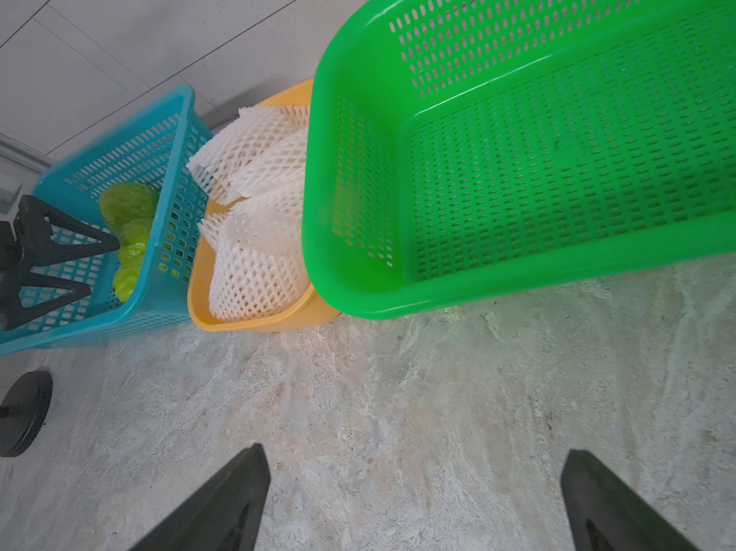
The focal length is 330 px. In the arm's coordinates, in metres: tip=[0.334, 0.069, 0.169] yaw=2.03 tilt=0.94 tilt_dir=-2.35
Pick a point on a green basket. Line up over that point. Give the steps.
Green basket: pixel (561, 125)
Where the gripper would land: (507, 444)
Offset right in the picture ≈ 0.072 m
Offset up in the picture ≈ 0.233 m
Picture right, in the arm's axes = (cos(yaw), sin(yaw)) = (cos(2.03), sin(2.03)) = (-0.443, 0.896)
Picture up, in the arm's axes = (-sin(yaw), cos(yaw)) = (-0.896, -0.443)
Move = offset right × picture right + offset up × picture up = 0.072 × (-0.443, 0.896) + 0.233 × (-0.896, -0.443) = (-0.241, -0.039) m
Target = tip + move = (0.334, 0.069) + (-0.241, -0.039) = (0.093, 0.030) m
Length of the move = √((-0.241)² + (-0.039)²) = 0.244 m
Already lined up (within 0.02 m)? 0.244 ≥ 0.02, so no
